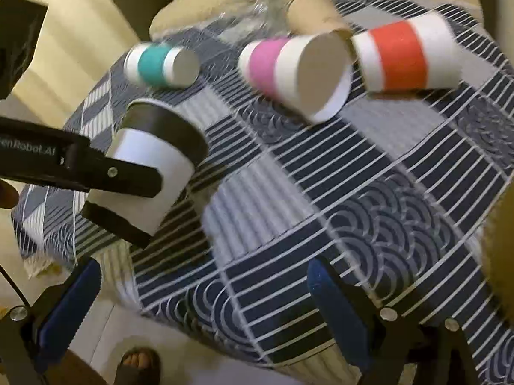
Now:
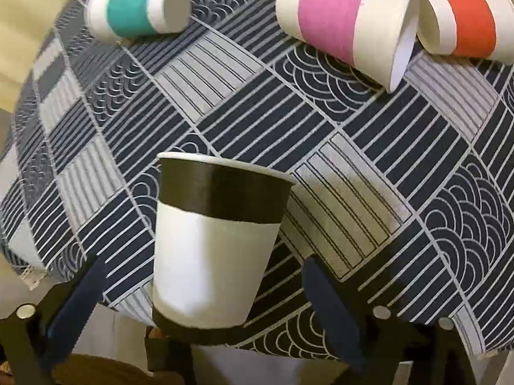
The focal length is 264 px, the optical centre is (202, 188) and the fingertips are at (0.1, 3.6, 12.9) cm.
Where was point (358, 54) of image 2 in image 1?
[281, 93]
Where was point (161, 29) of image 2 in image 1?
[171, 81]
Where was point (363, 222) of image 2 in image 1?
[268, 217]
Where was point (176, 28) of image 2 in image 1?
[185, 83]
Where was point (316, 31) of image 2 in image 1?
[259, 80]
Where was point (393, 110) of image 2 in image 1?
[320, 137]
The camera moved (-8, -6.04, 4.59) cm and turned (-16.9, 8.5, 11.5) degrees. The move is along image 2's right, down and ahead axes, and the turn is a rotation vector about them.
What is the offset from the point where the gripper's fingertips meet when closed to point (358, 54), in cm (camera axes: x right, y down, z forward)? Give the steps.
Match in image 1: (281, 93)
Lens distortion: too large to triangulate
Estimated depth ≈ 12.1 cm
Right of the camera ≈ 9.3 cm
Down from the camera ≈ -8.0 cm
From the fingertips = (right, down, depth) − fingertips = (9.3, -8.0, 12.1) − (0.1, 3.6, 12.9) = (9.2, -11.6, -0.8) cm
Is that point where the fingertips would close? no
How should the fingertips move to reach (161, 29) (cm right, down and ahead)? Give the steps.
Match in image 1: (171, 81)
Lens distortion: large, but it has little effect on this depth
Without the rotation = (171, 81) rotated by (16.9, -8.5, -11.5) degrees = (85, -16)
Parallax in x = 85 − 161 = -76 px
Pixels from centre = 85 − 202 = -117 px
Depth = (focal length × move right − pixels from centre × move ahead) ÷ parallax = (264 × (-8) − (-117) × 4.59) ÷ (-76) = (-2112 − (-537.03)) ÷ (-76) = -1574.97 ÷ (-76) = 20.7 cm
Right of the camera ≈ -3.7 cm
Down from the camera ≈ -14.6 cm
From the fingertips = (right, down, depth) − fingertips = (-3.7, -14.6, 20.7) − (0.1, 3.6, 12.9) = (-3.8, -18.2, 7.8) cm
Is that point where the fingertips would close? no
